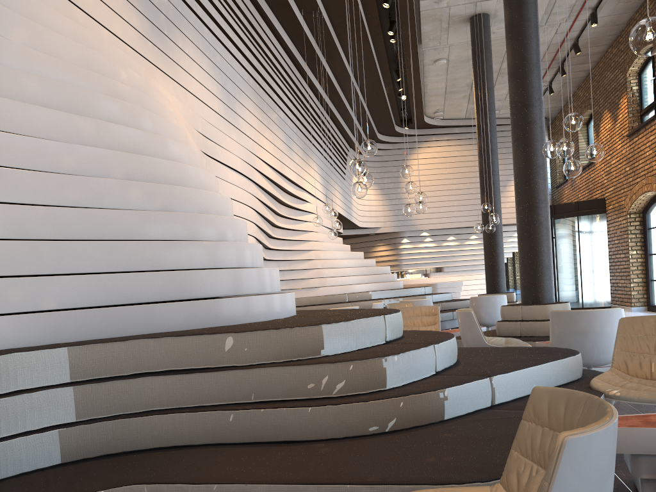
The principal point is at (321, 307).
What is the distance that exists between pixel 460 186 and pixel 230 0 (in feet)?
42.7

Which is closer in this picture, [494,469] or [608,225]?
[494,469]

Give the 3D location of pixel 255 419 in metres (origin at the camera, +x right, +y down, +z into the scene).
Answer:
(-0.31, 0.53, 2.68)

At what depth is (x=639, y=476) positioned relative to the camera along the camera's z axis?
8.46 ft

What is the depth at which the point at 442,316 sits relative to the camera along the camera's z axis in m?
11.5

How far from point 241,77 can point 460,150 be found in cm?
1311

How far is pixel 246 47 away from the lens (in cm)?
751

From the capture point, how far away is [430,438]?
2.59m

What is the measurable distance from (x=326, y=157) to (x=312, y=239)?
277cm

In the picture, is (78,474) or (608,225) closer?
(78,474)

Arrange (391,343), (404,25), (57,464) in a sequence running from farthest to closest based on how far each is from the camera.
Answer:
(404,25)
(391,343)
(57,464)

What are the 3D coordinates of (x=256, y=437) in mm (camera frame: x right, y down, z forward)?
(-309, 622, 2687)

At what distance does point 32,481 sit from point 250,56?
6543mm

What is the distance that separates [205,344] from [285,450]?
0.66 m

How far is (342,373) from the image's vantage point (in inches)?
109

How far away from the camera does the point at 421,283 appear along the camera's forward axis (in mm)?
19890

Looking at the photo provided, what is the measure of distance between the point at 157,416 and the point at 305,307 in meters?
8.11

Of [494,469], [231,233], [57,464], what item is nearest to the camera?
[494,469]

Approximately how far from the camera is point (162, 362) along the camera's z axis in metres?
2.79

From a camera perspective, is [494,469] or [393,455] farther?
[393,455]

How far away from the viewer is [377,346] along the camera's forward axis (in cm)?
324

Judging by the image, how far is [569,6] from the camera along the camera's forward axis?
10.9m

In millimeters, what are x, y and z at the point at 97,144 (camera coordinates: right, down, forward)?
(-1285, -934, 3245)
